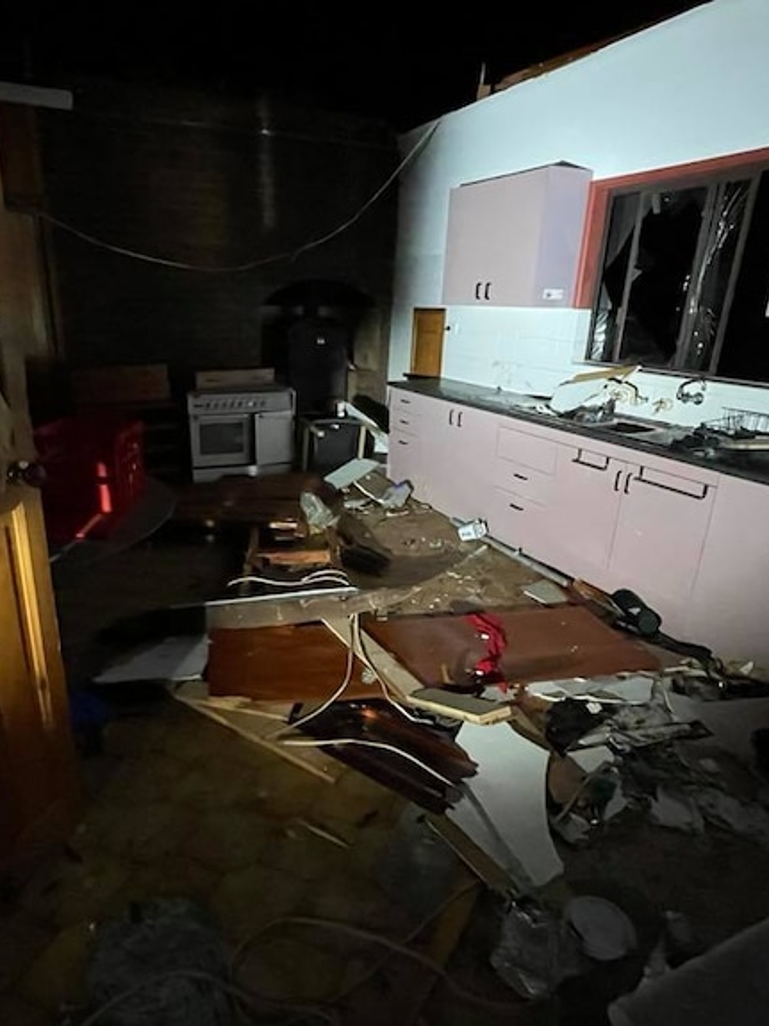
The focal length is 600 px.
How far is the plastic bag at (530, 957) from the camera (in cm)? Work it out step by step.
Opposite edges: (531, 903), (531, 1000)
Real size ~ 23.2 cm
Apparent size = 1000 - 903 = 97 px
Depth = focal length * real size / apparent size = 600 * 23.2 / 97 = 143.5 cm
